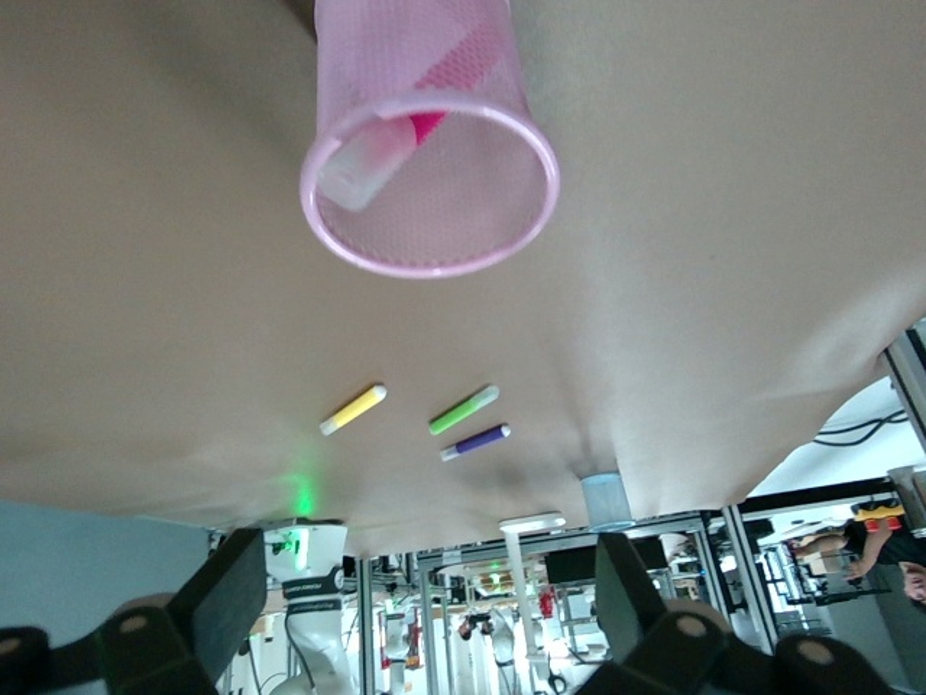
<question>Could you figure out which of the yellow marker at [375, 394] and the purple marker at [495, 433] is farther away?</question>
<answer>The purple marker</answer>
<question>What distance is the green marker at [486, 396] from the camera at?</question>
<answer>61.8cm</answer>
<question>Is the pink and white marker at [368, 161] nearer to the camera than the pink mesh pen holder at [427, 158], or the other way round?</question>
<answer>The pink and white marker</answer>
